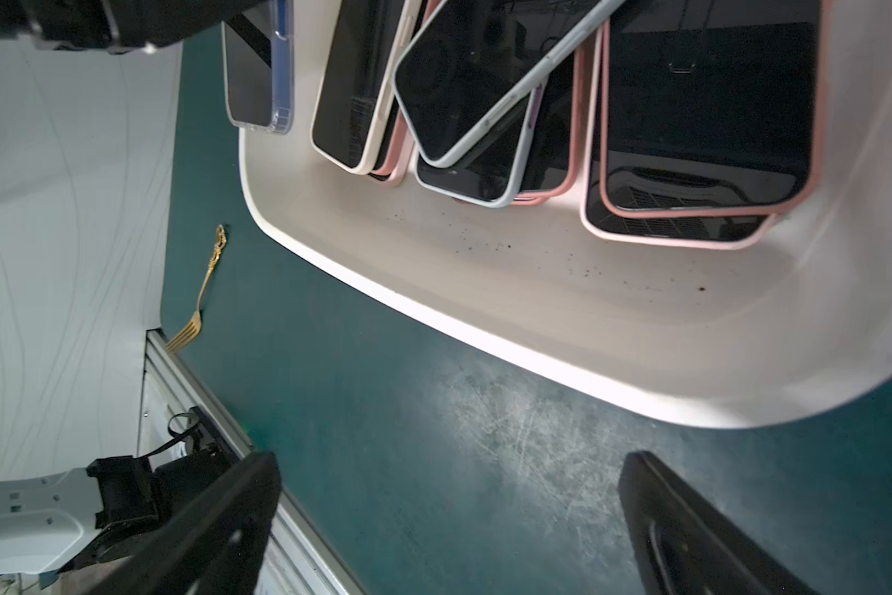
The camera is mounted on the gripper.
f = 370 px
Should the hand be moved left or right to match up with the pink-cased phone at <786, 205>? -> Going by the photo, right.
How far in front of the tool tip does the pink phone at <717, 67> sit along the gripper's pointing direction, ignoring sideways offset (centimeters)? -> 10.5 centimeters or so.
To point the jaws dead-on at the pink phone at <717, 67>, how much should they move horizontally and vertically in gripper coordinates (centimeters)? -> To center the pink phone at <717, 67> on the tool axis, the gripper moves 11.1 centimeters to the right and 8.8 centimeters up.
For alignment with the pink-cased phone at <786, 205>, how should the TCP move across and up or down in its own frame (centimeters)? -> The gripper should go 12.9 centimeters to the right and 4.5 centimeters up.
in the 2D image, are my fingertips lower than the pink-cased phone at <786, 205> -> Yes.
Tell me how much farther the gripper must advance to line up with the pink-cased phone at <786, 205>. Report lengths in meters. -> Around 0.072 meters to go.
